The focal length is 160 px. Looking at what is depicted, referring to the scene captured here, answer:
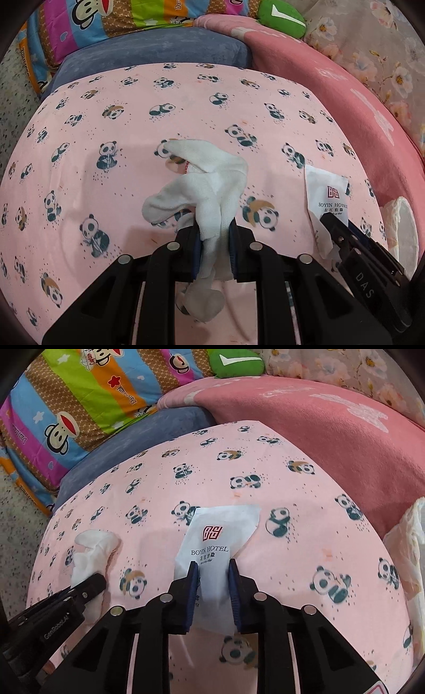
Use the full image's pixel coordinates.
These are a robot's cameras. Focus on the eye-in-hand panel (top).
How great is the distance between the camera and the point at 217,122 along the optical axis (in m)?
0.185

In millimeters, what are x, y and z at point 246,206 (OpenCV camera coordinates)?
(27, 29, 138)

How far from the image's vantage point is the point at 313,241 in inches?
5.09

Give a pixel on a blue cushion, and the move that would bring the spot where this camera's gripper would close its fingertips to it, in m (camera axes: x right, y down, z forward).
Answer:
(149, 53), offset (-0.185, -0.367, 0.201)

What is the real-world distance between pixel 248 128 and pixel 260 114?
40mm

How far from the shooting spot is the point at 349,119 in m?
0.306

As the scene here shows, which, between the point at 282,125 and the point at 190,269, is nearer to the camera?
the point at 190,269

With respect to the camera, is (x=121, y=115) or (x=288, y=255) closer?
(x=288, y=255)

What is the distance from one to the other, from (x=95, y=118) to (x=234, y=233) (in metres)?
0.217

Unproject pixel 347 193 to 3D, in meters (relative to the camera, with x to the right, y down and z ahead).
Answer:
(0.177, 0.027, 0.167)

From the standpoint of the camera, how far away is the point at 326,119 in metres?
0.254

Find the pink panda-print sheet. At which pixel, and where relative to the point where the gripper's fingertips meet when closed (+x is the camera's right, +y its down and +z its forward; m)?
(185,112), offset (-0.037, -0.110, 0.056)

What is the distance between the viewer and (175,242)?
0.080 m

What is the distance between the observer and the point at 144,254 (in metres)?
0.104

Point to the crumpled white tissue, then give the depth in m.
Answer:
[209, 191], 0.104 m

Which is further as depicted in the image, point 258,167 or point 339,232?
point 258,167

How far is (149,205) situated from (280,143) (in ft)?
0.520

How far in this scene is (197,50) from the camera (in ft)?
1.343

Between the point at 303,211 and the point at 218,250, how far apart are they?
0.324 feet

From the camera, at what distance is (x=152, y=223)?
0.386 feet
